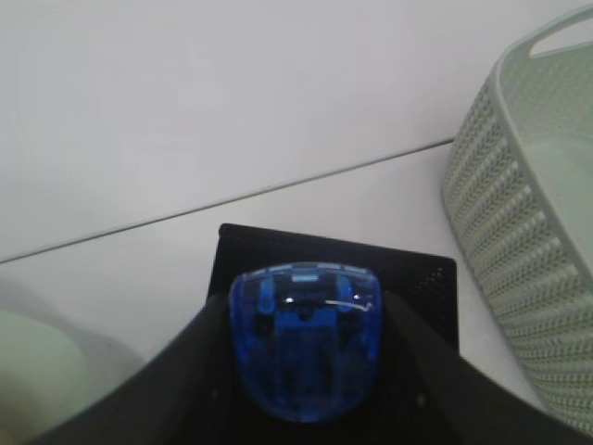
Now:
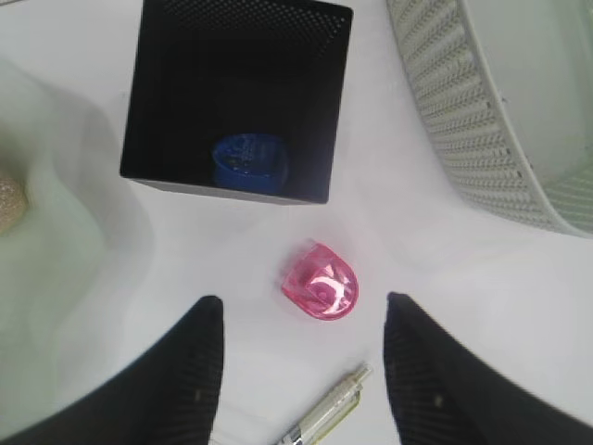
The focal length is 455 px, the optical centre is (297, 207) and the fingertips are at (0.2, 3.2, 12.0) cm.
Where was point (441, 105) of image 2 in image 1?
[532, 326]
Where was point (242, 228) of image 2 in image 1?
out of view
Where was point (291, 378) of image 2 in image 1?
out of view
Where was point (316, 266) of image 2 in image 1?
out of view
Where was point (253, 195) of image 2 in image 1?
out of view
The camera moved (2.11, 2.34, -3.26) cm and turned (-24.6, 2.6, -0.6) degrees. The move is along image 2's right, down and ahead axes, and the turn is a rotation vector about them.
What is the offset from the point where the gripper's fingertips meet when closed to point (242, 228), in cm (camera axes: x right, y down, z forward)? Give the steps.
In image 1: out of view, so can't triangulate
Depth ≈ 26.3 cm
Right of the camera = (x − centre x) × depth / focal length = (242 − 297) × 26.3 / 455 = -3.2 cm
Down from the camera = (y − centre y) × depth / focal length = (228 − 207) × 26.3 / 455 = 1.2 cm
Offset = (right, down, depth) − fingertips = (-3.2, 1.2, 26.3) − (0.2, 3.2, 12.0) = (-3.4, -2.0, 14.3) cm
Would closing now pinch that exact spot? no
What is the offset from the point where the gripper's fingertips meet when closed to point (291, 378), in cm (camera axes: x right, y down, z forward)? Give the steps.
In image 1: out of view, so can't triangulate
Depth ≈ 26.8 cm
Right of the camera = (x − centre x) × depth / focal length = (291 − 297) × 26.8 / 455 = -0.4 cm
Down from the camera = (y − centre y) × depth / focal length = (378 − 207) × 26.8 / 455 = 10.1 cm
Offset = (right, down, depth) − fingertips = (-0.4, 10.1, 26.8) − (0.2, 3.2, 12.0) = (-0.6, 6.9, 14.8) cm
Would closing now pinch that exact spot? no
